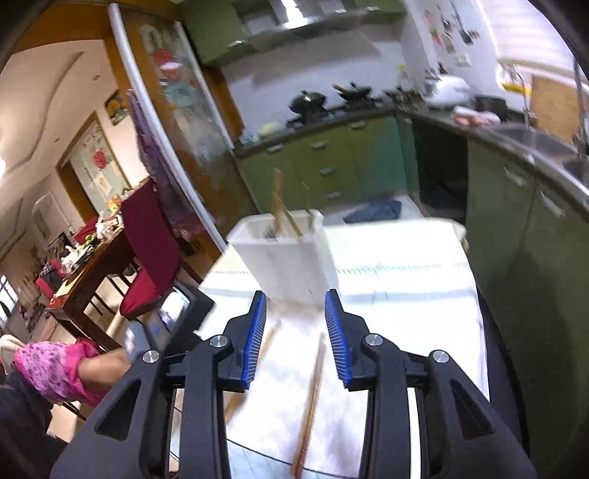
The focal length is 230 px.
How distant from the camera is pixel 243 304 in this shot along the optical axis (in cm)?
45.0

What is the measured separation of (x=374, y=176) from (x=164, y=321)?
1826mm

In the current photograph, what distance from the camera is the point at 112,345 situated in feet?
3.582

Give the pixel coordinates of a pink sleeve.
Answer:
(55, 368)

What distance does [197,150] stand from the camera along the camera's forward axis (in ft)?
4.036

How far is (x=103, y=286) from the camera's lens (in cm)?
255.1

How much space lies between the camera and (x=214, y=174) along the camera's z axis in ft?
4.555

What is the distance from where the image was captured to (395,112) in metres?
1.352

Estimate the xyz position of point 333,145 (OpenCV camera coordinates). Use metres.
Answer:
(0.306, -0.742, 1.586)

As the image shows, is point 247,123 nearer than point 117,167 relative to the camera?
Yes

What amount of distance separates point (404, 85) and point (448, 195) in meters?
1.354

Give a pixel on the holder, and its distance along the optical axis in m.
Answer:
(283,258), 0.324 m

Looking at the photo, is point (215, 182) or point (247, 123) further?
point (247, 123)

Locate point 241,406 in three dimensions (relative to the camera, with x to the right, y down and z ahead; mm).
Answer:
(-77, 245, 272)

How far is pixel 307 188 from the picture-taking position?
183.1cm

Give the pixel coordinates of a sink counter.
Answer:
(533, 140)

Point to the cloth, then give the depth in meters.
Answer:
(347, 423), 0.211 meters

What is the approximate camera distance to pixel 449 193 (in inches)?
39.42

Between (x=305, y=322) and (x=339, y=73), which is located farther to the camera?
(x=339, y=73)

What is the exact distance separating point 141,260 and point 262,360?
101.3 centimetres

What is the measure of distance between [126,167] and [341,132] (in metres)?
2.713
